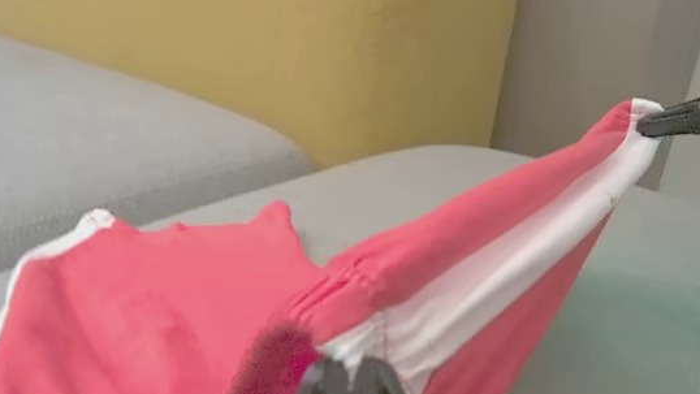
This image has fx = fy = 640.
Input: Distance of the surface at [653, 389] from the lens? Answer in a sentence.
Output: The camera is 295 millimeters from the surface at [653, 389].
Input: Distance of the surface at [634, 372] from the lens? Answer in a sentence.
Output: The camera is 306 millimeters from the surface at [634, 372].
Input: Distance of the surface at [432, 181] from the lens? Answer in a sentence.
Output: The camera is 568 millimeters from the surface at [432, 181].
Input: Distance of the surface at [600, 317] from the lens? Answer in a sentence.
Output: The camera is 354 millimeters from the surface at [600, 317].
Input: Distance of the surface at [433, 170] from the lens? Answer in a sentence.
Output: The camera is 611 millimeters from the surface at [433, 170].
